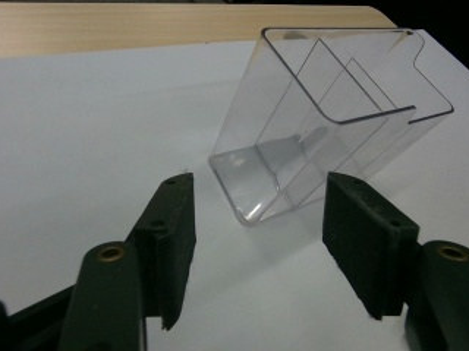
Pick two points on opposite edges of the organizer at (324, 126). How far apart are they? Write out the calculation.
Physical span ≈ 14.5 cm
Edge pixels: (214, 147), (413, 62)
Apparent span = √((413 − 214)² + (147 − 62)²) = 216 px
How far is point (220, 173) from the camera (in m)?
0.213
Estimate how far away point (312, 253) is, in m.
0.210
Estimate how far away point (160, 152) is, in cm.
21.7
